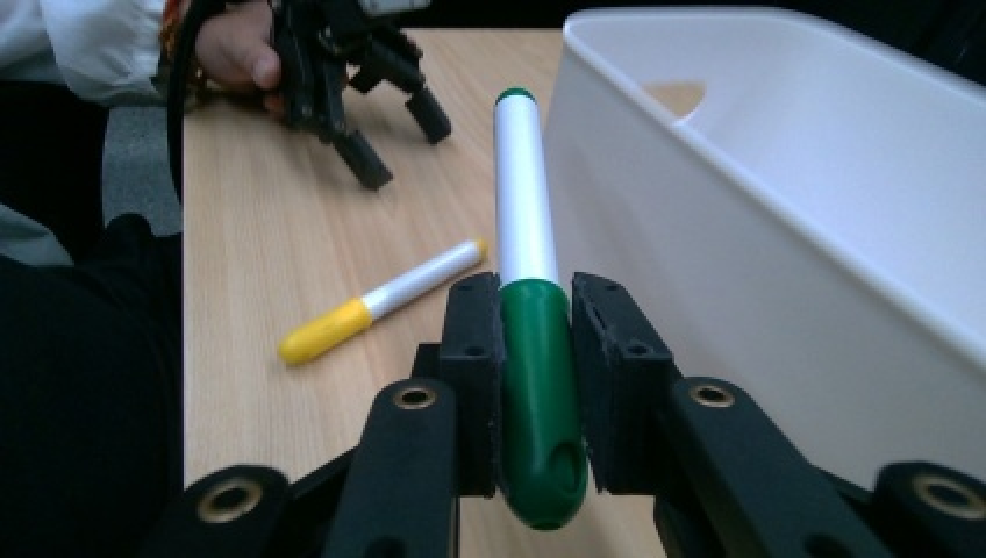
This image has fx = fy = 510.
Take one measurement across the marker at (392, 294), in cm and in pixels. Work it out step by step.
Real span ≈ 13.3 cm
Opposite edges: (283, 355), (485, 244)
Span in pixels = √((485 − 283)² + (355 − 244)²) = 230 px
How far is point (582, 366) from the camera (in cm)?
9.2
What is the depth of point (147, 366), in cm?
28.1
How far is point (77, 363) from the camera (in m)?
0.252
